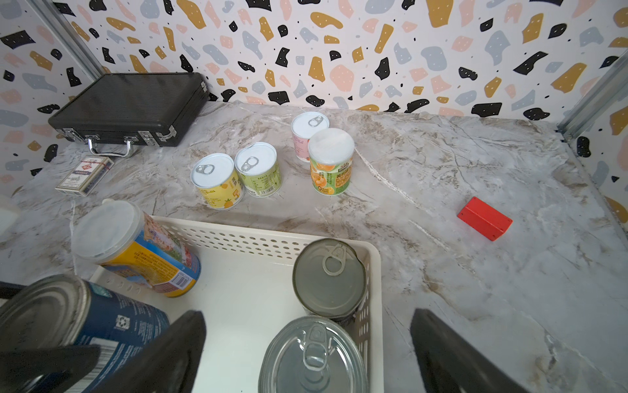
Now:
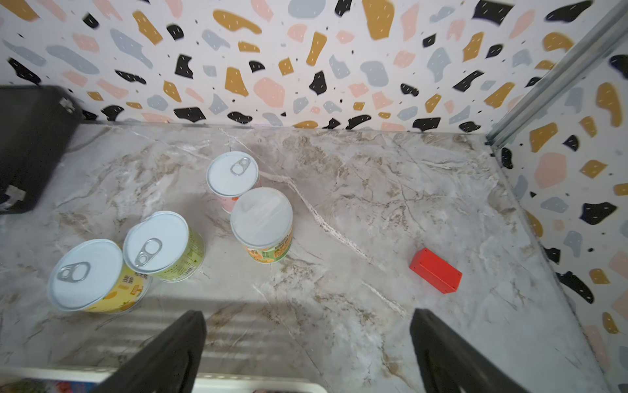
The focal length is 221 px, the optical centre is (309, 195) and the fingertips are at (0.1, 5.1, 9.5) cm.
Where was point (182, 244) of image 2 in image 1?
[271, 162]
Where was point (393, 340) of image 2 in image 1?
[435, 266]
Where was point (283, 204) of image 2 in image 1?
[347, 139]
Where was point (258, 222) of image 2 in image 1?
[327, 147]
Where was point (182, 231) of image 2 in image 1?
[272, 155]
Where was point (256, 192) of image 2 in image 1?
[327, 130]
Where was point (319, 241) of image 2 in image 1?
[372, 187]
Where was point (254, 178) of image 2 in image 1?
[325, 129]
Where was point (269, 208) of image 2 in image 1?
[336, 140]
